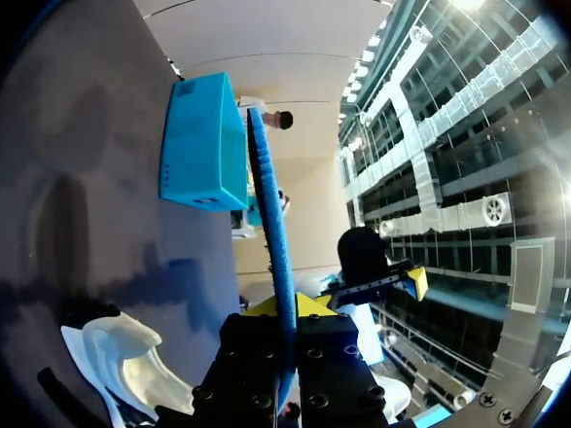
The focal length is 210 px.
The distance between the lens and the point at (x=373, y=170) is 5.9m.
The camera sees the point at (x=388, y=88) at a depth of 4.2m.
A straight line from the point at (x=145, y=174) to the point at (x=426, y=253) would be 6.0m long.
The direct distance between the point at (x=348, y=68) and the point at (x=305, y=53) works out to 0.5m.
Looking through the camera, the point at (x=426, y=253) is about 4.6m away.
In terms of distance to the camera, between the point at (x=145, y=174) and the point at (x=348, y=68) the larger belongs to the point at (x=348, y=68).
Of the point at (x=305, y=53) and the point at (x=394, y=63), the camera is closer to the point at (x=305, y=53).
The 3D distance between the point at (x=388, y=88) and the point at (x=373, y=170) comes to 2.6m.
